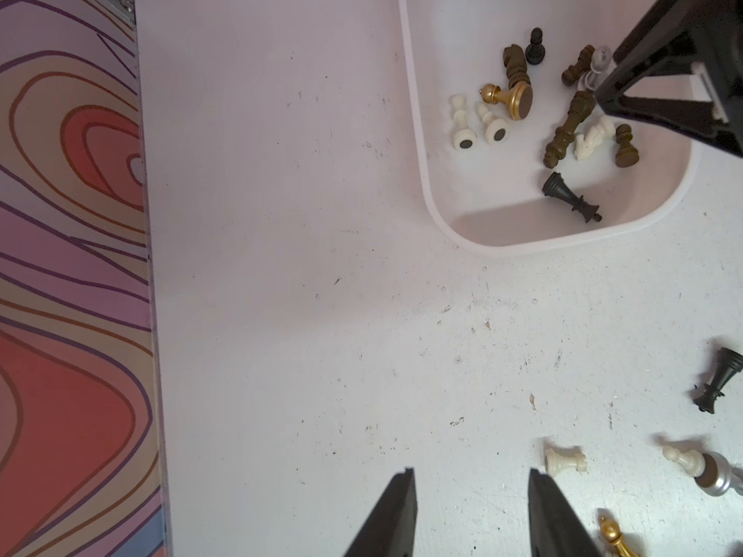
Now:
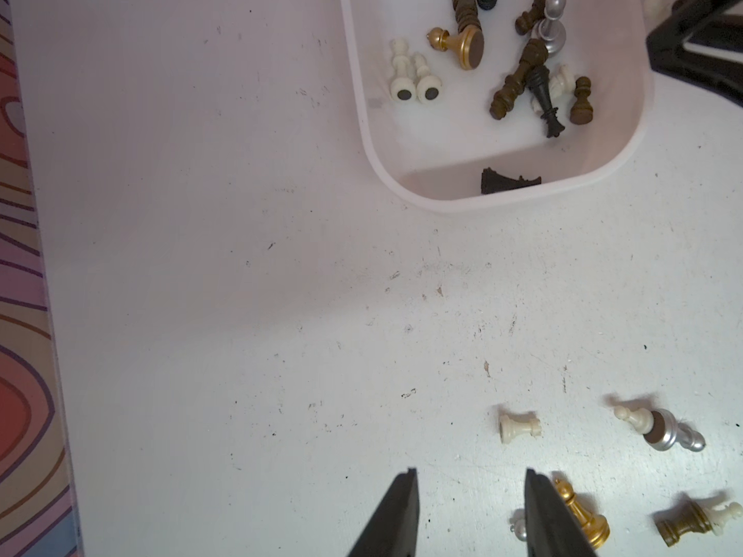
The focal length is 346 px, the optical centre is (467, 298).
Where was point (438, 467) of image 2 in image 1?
[484, 495]
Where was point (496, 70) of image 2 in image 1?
[546, 121]
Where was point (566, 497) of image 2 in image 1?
[612, 535]
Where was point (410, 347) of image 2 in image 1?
[459, 377]
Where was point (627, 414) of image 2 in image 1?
[677, 455]
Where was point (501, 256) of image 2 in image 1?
[547, 292]
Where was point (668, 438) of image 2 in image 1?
[721, 483]
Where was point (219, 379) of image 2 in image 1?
[289, 399]
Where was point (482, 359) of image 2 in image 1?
[528, 392]
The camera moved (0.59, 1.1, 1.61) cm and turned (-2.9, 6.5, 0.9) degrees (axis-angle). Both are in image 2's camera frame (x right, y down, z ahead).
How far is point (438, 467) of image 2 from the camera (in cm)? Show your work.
Same point in image 1: (484, 495)
Lens distortion: small, but non-square pixels can throw off triangulation
Depth ≈ 24.9 cm
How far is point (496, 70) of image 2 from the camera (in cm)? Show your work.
Same point in image 1: (546, 121)
Lens distortion: small, but non-square pixels can throw off triangulation
Depth ≈ 25.6 cm
